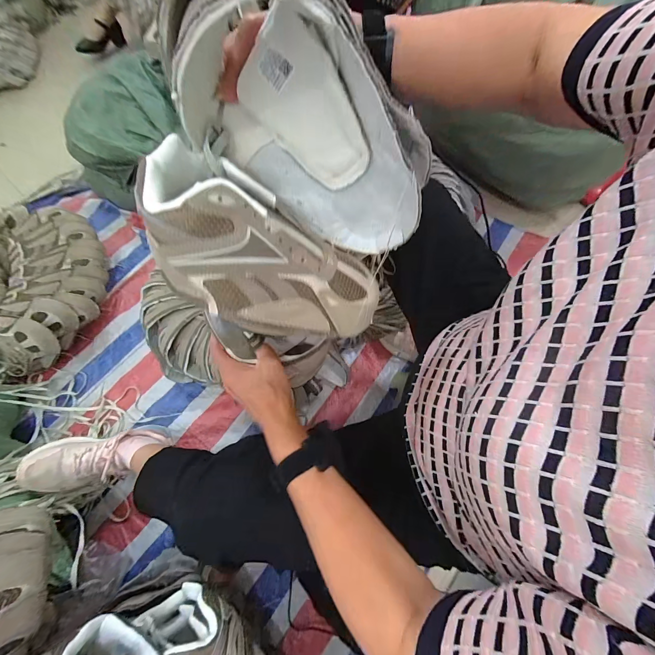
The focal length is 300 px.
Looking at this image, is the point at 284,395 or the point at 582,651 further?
the point at 284,395

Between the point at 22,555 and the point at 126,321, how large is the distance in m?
0.613

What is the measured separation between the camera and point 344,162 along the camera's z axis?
279 millimetres

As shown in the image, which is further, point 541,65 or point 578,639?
point 541,65

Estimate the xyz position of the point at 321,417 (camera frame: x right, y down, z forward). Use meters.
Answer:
(-0.016, 0.229, 0.762)

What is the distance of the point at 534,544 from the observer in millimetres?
158

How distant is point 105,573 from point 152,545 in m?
0.086

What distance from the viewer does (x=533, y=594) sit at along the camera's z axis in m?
0.157

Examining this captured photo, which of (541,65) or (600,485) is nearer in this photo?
(600,485)

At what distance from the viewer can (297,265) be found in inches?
9.97

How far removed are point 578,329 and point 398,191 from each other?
0.178 meters

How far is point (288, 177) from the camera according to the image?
29.8 centimetres

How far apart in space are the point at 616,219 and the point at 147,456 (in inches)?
29.75

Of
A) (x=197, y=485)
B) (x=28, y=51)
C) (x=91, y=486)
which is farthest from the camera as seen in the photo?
(x=28, y=51)

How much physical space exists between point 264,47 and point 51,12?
2089mm

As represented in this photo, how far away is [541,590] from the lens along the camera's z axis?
0.516ft

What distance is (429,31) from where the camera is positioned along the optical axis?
276 mm

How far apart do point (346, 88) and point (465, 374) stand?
0.276 meters

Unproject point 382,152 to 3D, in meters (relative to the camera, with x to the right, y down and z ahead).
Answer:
(0.048, -0.151, 0.257)

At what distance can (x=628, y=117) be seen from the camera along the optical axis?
0.696ft

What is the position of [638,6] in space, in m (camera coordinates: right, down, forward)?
(0.216, -0.223, 0.208)

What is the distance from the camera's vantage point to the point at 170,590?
0.487 m

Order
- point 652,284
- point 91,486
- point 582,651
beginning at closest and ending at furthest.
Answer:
point 582,651 → point 652,284 → point 91,486
